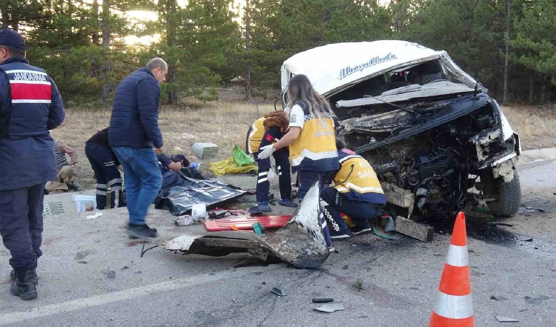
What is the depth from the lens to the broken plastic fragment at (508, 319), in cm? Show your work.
Opposite edges: (495, 317), (519, 321)
True size parallel to the image plane ≈ 16.1 cm
Apparent size = sqrt((519 - 495)^2 + (321 - 317)^2) = 24 px
Focal length ≈ 490 px
Depth = focal length * true size / apparent size = 490 * 16.1 / 24 = 328.7 cm
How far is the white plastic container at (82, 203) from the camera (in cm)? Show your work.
Opposite edges: (72, 199), (95, 199)
True size parallel to the image plane ≈ 33.3 cm
Apparent size = 95 - 72 = 23 px
Depth = focal length * true size / apparent size = 490 * 33.3 / 23 = 709.4 cm
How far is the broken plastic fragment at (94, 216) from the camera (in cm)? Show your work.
Opposite edges: (86, 219), (102, 213)
True size parallel to the image plane ≈ 19.6 cm
Apparent size = sqrt((102 - 86)^2 + (219 - 213)^2) = 17 px
Depth = focal length * true size / apparent size = 490 * 19.6 / 17 = 564.9 cm
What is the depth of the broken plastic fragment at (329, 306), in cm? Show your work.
Opposite edges: (314, 309), (343, 306)
True size parallel to the image plane ≈ 20.4 cm
Apparent size = sqrt((343 - 314)^2 + (309 - 306)^2) = 29 px
Depth = focal length * true size / apparent size = 490 * 20.4 / 29 = 344.7 cm
